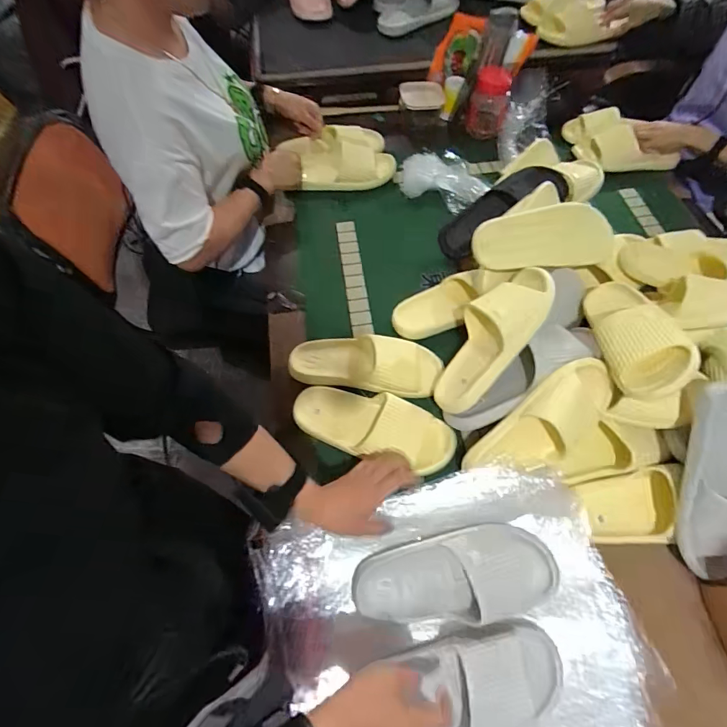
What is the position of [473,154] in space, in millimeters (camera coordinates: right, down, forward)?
(273, -518, 1023)

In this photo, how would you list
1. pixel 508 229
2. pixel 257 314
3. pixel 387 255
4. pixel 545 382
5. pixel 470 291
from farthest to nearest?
pixel 257 314 → pixel 387 255 → pixel 470 291 → pixel 508 229 → pixel 545 382

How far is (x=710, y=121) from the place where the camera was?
0.931m

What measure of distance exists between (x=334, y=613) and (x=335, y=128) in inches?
38.99

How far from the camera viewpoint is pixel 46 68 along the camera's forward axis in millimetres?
996

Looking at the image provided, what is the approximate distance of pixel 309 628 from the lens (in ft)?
1.870

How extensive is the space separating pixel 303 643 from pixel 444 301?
1.876 feet

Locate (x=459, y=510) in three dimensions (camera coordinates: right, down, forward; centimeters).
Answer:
(13.5, 20.4, 59.0)

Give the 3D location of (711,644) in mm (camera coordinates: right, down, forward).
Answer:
(464, 372, 555)

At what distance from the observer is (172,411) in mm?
726

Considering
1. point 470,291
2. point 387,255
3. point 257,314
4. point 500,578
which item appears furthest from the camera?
point 257,314

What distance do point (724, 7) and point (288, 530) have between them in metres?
1.504

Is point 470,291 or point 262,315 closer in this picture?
point 470,291

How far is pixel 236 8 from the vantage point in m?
1.091

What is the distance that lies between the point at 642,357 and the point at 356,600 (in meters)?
0.487

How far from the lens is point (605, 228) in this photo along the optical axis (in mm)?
666

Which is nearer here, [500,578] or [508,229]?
[500,578]

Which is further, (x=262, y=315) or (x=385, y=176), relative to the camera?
(x=262, y=315)

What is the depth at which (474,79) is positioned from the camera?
0.929m

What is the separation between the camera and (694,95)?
98.0cm

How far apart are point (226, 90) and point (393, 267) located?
461 mm

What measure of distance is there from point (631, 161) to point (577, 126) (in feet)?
0.522

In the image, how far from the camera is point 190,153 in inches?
27.19
